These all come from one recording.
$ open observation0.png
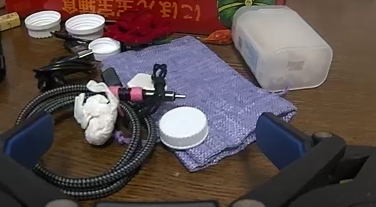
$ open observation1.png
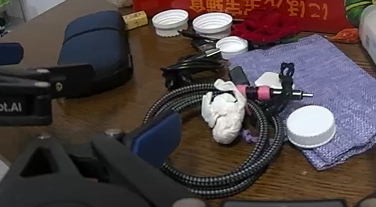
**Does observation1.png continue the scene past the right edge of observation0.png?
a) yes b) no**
b

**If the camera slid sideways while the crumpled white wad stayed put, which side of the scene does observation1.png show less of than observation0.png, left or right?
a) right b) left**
a

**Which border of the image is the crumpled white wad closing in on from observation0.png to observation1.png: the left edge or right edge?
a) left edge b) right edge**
b

